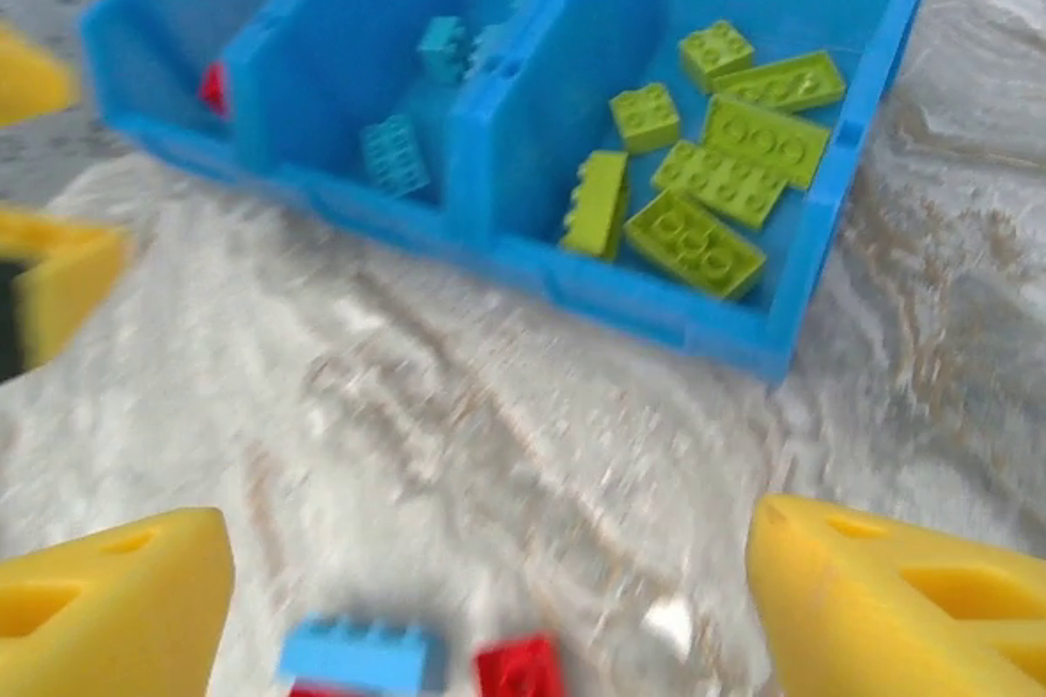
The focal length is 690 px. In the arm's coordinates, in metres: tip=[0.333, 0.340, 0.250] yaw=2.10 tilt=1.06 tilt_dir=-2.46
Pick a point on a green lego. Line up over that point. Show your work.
Green lego: pixel (740, 190)
Spot straight below the gripper: (635, 673)
Offset right in the picture ~ 0.085 m
Offset up in the picture ~ 0.217 m
Picture right, in the arm's axes = (cos(yaw), sin(yaw)) = (cos(2.10), sin(2.10)) = (-0.505, 0.863)
Picture up, in the arm's axes = (-sin(yaw), cos(yaw)) = (-0.863, -0.505)
Move = offset right * picture right + offset up * picture up = 0.085 * (-0.505, 0.863) + 0.217 * (-0.863, -0.505) = (-0.230, -0.036) m
New position = tip + move = (0.333, 0.340) + (-0.230, -0.036) = (0.103, 0.304) m
Length of the move = sqrt((-0.230)**2 + (-0.036)**2) = 0.233 m
Lined up before the move (within 0.02 m)? 0.233 >= 0.02, so no
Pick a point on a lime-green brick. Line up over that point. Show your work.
Lime-green brick: pixel (717, 50)
Spot straight below the gripper: (635, 673)
Offset right in the picture ~ 0.092 m
Offset up in the picture ~ 0.310 m
Picture right, in the arm's axes = (cos(yaw), sin(yaw)) = (cos(2.10), sin(2.10)) = (-0.505, 0.863)
Picture up, in the arm's axes = (-sin(yaw), cos(yaw)) = (-0.863, -0.505)
Move = offset right * picture right + offset up * picture up = 0.092 * (-0.505, 0.863) + 0.310 * (-0.863, -0.505) = (-0.314, -0.077) m
New position = tip + move = (0.333, 0.340) + (-0.314, -0.077) = (0.019, 0.263) m
Length of the move = sqrt((-0.314)**2 + (-0.077)**2) = 0.323 m
Lined up before the move (within 0.02 m)? 0.323 >= 0.02, so no
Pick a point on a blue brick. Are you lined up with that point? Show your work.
Blue brick: pixel (398, 660)
Spot straight below the gripper: (635, 673)
Offset right in the picture ~ -0.090 m
Offset up in the picture ~ 0.005 m
Picture right, in the arm's axes = (cos(yaw), sin(yaw)) = (cos(2.10), sin(2.10)) = (-0.505, 0.863)
Picture up, in the arm's axes = (-sin(yaw), cos(yaw)) = (-0.863, -0.505)
Move = offset right * picture right + offset up * picture up = -0.090 * (-0.505, 0.863) + 0.005 * (-0.863, -0.505) = (0.041, -0.080) m
New position = tip + move = (0.333, 0.340) + (0.041, -0.080) = (0.374, 0.260) m
Length of the move = sqrt(0.041**2 + (-0.080)**2) = 0.090 m
Lined up (within 0.02 m)? 0.090 >= 0.02, so no
